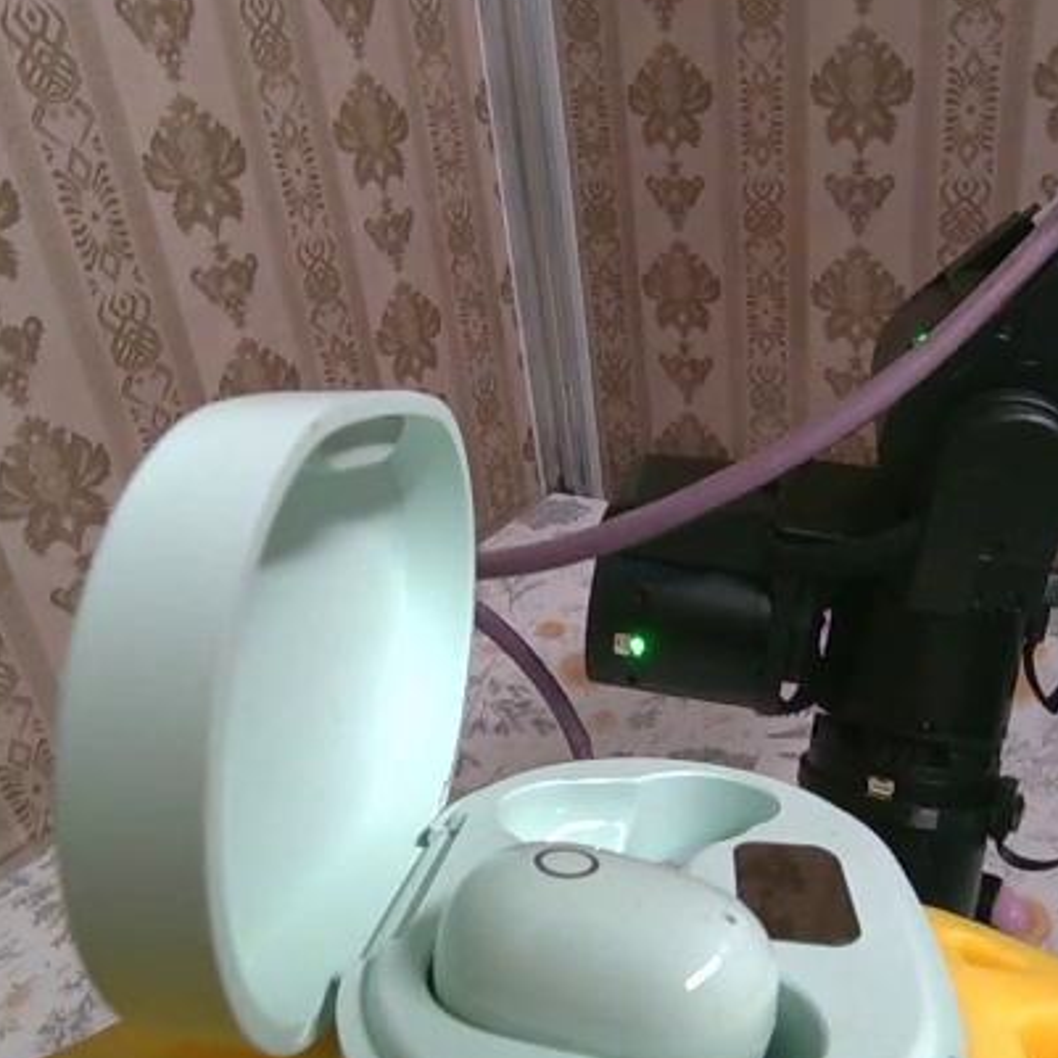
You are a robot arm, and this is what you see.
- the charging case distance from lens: 3 inches
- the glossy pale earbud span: 1 inch
